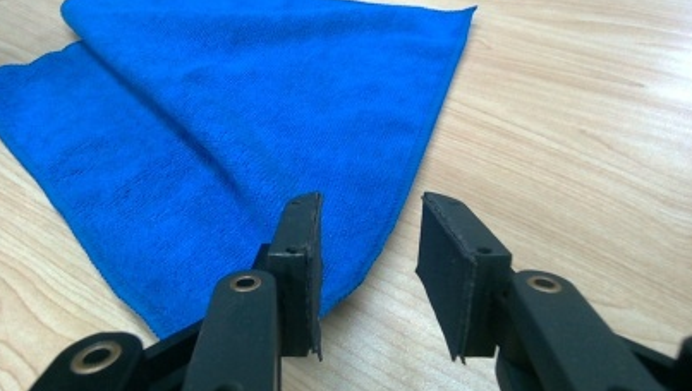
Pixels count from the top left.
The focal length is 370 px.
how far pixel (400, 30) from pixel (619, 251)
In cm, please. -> 19.3 cm.
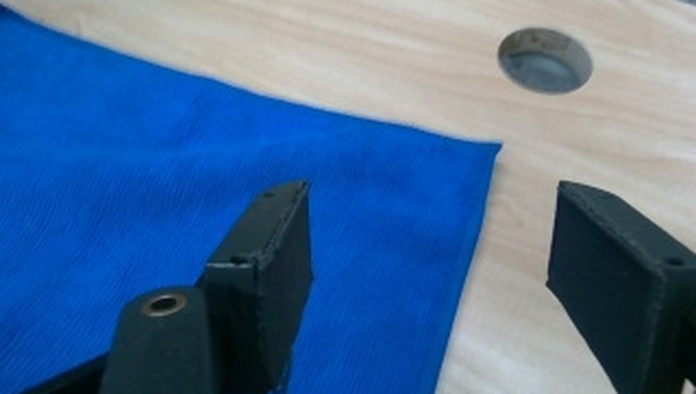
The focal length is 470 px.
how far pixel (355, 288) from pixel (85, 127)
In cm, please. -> 15.4 cm.
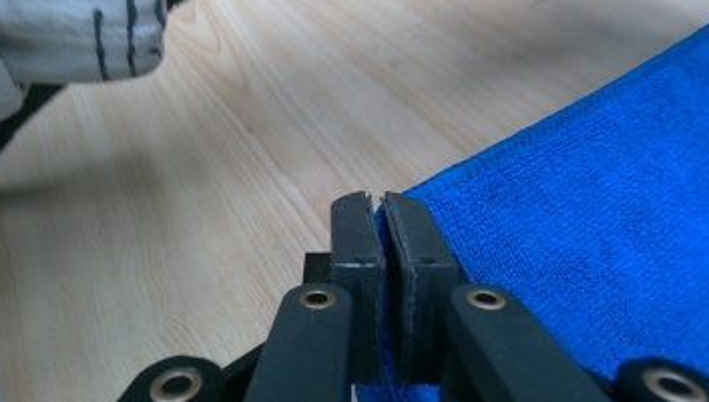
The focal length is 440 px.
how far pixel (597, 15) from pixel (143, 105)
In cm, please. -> 24.4 cm.
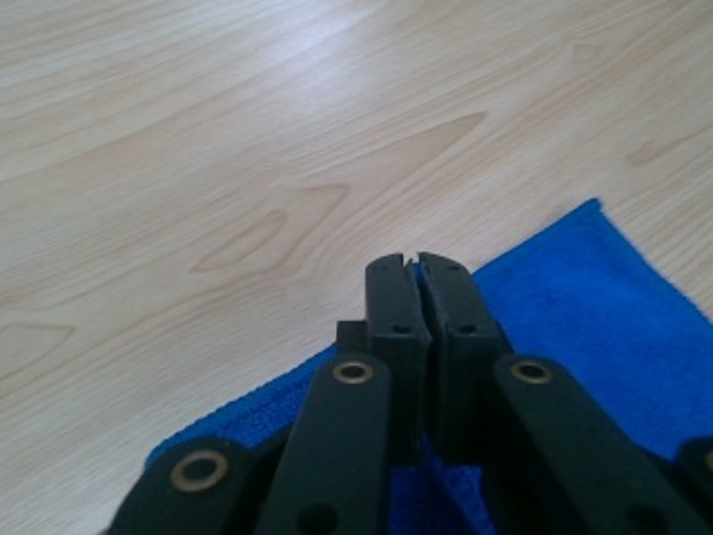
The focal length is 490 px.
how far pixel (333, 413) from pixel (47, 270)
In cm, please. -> 12.8 cm.
